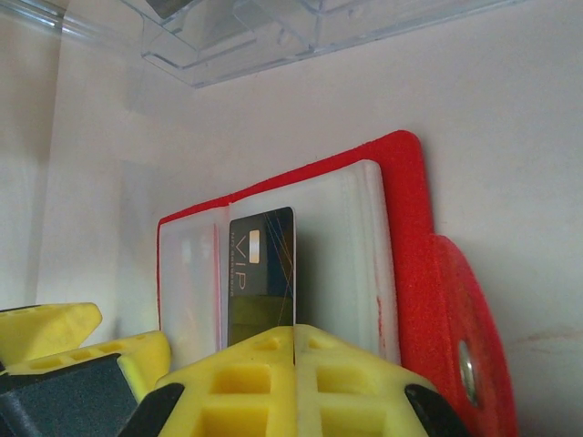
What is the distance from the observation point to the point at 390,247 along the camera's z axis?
0.313 ft

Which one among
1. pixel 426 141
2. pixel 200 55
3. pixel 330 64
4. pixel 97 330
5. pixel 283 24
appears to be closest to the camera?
pixel 426 141

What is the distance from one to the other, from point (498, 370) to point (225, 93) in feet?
0.515

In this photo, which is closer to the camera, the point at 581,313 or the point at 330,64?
the point at 581,313

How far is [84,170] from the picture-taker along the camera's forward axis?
15.10 inches

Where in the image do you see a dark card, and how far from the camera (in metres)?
(262,273), 0.109 metres

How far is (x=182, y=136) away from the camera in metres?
0.206

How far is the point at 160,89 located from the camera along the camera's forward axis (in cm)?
24.0

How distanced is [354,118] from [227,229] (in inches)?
2.61

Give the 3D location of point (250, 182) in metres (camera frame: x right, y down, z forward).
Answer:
(-0.016, -0.015, 0.150)

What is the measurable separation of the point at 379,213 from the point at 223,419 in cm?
6.2

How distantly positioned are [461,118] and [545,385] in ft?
0.198

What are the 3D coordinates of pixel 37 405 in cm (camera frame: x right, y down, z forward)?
(-8.3, 6.2, 11.7)

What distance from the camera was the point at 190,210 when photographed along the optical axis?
0.186 metres

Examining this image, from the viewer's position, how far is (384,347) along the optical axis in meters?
0.090

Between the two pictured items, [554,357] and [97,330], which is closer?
[554,357]

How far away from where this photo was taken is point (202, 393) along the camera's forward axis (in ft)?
0.203

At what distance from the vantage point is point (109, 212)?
29.7cm
